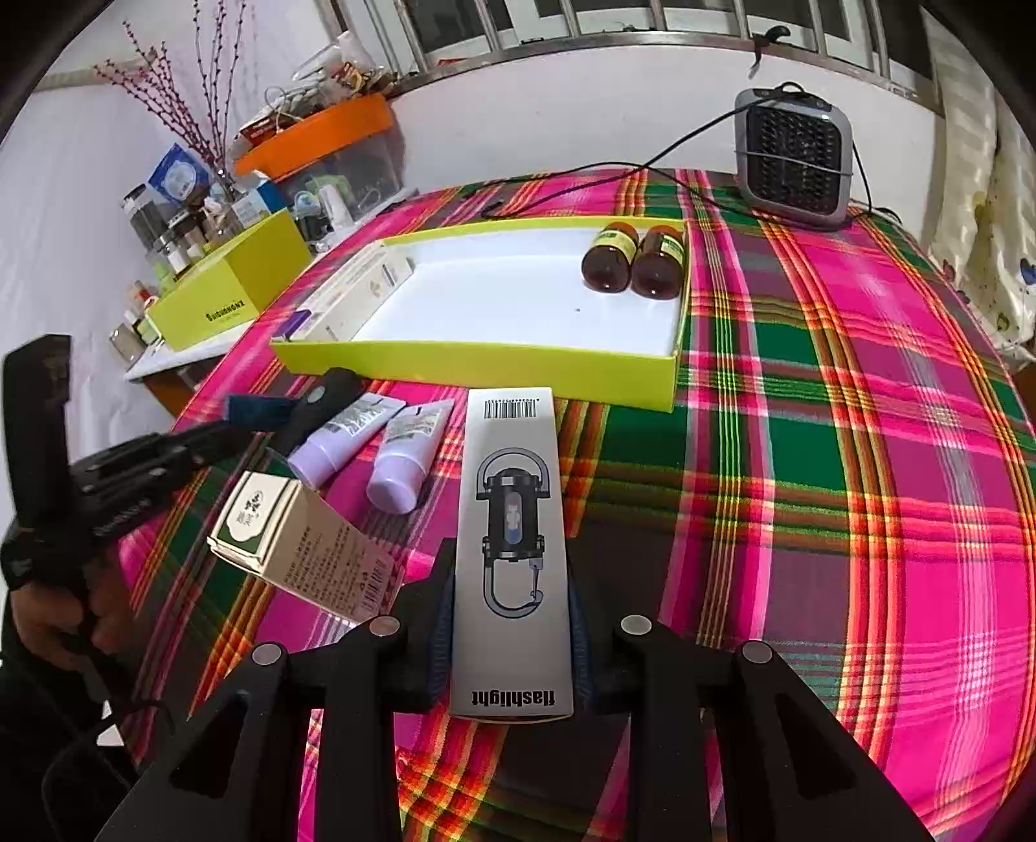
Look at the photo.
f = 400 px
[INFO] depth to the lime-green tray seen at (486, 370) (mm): 195
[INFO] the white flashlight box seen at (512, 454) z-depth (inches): 5
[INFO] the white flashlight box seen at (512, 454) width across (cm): 3
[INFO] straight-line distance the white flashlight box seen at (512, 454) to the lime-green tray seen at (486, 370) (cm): 8
